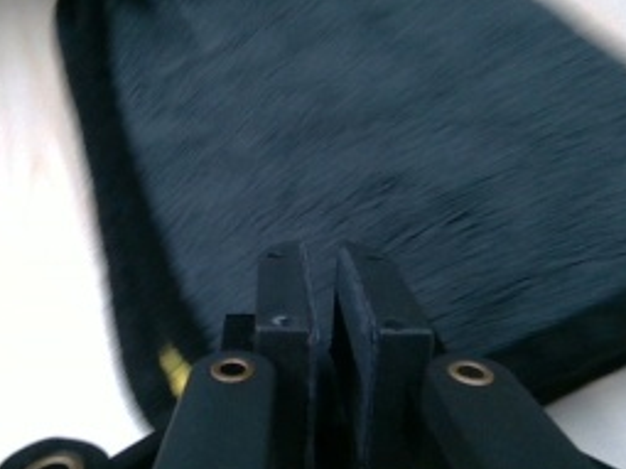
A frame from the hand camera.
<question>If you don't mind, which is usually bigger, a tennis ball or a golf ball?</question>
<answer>A tennis ball.</answer>
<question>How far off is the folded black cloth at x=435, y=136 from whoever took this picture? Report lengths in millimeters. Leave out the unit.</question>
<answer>155</answer>
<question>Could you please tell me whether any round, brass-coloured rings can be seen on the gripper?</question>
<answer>Yes, there are brass-coloured rings around holes on the gripper.</answer>
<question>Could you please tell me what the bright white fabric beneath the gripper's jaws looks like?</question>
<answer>The fabric is actually dark, not white.</answer>
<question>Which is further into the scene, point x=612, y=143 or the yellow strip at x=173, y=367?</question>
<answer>point x=612, y=143</answer>
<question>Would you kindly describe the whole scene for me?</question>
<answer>A dark, soft-looking fabric item with a black border lies on a pale surface, with a small yellow mark near one corner. The black gripper's jaws reach in from the bottom of the view. The fabric looks somewhat blurry.</answer>
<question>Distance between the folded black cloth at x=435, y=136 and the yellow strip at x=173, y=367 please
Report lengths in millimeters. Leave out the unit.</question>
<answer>95</answer>
